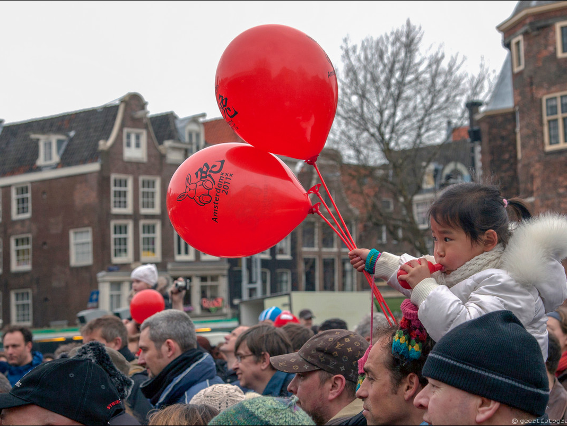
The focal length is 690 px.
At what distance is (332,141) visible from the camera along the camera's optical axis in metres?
26.2

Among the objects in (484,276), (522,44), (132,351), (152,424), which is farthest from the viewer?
(522,44)

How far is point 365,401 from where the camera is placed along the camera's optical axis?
8.90 ft

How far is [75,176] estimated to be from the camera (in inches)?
1302

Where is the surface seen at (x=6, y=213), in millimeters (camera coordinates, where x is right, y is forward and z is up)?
(-13897, 34589, -13)

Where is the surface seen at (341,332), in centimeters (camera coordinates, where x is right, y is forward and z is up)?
(32, 377, -65)

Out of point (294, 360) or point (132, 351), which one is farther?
point (132, 351)

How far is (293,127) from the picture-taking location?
10.8ft

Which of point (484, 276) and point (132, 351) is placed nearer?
point (484, 276)

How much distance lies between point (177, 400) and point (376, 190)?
23991mm

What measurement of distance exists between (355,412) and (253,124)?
1476 mm

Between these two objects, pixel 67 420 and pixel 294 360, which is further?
pixel 294 360

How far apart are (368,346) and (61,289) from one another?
3132 cm

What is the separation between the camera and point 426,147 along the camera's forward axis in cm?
2756

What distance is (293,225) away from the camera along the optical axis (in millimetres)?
3307

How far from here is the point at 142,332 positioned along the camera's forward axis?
5007mm

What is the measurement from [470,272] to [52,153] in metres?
33.5

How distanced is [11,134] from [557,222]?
1441 inches

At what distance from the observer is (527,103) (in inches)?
1013

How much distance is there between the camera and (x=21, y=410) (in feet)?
8.82

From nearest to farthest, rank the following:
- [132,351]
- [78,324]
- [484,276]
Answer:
[484,276]
[132,351]
[78,324]

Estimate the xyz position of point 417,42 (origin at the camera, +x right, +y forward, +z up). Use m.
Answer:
(5.03, 25.85, 6.37)

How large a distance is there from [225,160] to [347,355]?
1.24 metres
